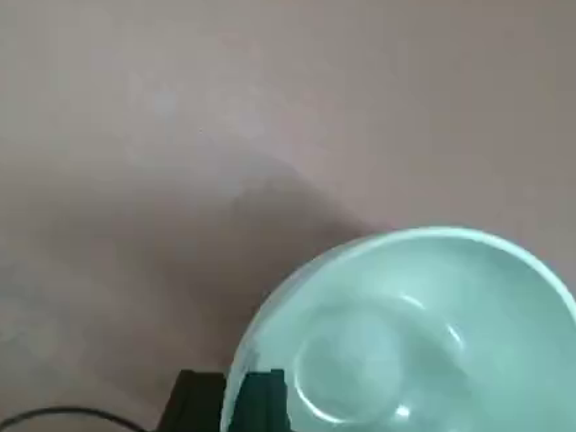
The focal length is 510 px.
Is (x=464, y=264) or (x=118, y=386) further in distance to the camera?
(x=118, y=386)

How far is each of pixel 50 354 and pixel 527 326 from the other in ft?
0.624

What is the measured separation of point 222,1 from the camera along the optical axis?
218 millimetres

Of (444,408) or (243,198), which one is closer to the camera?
(444,408)

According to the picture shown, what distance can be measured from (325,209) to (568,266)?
115mm

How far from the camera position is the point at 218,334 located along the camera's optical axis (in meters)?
0.223

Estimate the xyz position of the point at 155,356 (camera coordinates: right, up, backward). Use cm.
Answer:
(-5.9, -6.2, -22.1)

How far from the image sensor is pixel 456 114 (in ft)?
0.752

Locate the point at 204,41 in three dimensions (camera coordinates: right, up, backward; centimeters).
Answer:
(-3.6, 7.4, -21.8)

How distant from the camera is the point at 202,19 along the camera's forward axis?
0.218m

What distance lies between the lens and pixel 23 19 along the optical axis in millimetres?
211

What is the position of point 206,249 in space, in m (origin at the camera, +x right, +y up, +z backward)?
(-0.036, -0.015, -0.222)

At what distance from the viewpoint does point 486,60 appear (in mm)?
229

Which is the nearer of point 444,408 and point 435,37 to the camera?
point 444,408

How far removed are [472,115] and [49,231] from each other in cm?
19.1

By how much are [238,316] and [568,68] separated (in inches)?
7.17

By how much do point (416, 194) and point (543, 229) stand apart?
6.1cm

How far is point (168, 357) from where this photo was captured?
222 millimetres

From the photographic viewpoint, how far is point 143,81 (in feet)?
0.711

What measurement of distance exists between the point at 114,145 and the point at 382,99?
117 mm

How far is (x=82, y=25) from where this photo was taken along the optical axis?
0.214 metres
